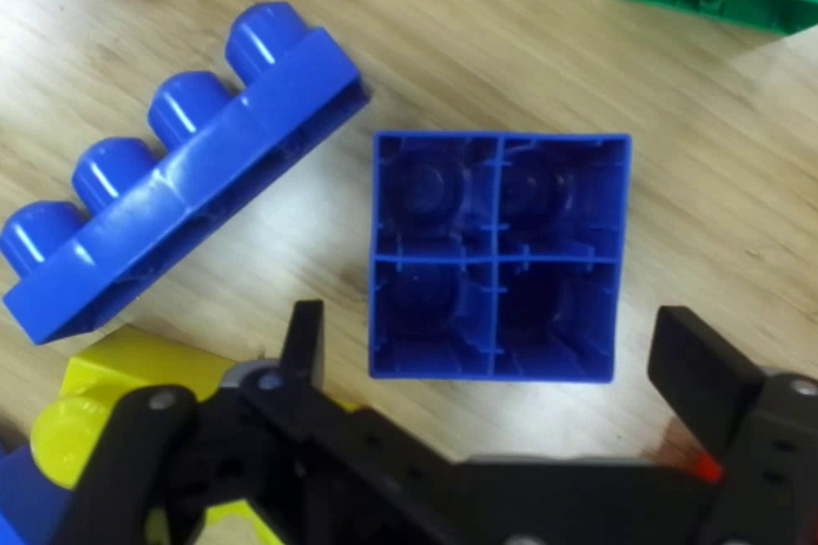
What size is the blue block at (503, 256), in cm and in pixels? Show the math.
Real span ≈ 6.2 cm
Edge pixels: (371, 253), (621, 259)
Span in the image = √((621 − 371)² + (259 − 253)²) = 250 px
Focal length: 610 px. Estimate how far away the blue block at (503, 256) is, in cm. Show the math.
Distance = focal length × real span ÷ span in the image = 610 × 6.2 ÷ 250 = 15.1 cm
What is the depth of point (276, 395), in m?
0.111
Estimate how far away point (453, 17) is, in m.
0.199
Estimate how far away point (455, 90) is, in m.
0.203
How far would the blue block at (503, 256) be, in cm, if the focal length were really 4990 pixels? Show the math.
Distance = focal length × real span ÷ span in the image = 4990 × 6.2 ÷ 250 = 123.8 cm
